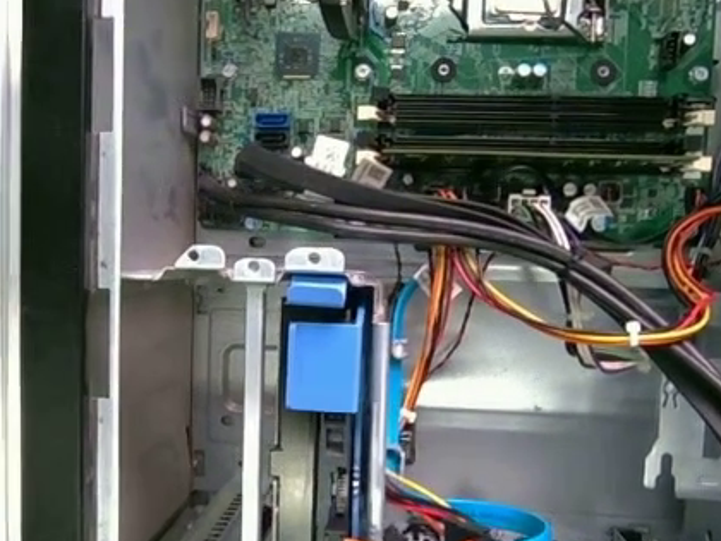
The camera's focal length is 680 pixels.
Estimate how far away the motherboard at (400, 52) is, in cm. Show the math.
Actual size ~ 24.4 cm
Endpoints: (202, 42), (713, 68)
Apparent size = sqrt((713 - 202)**2 + (68 - 42)**2) = 512 px
Distance from the camera = focal length * actual size / apparent size = 680 * 24.4 / 512 = 32.4 cm
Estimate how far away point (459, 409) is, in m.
0.351
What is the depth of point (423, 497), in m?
0.245
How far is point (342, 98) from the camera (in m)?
0.331
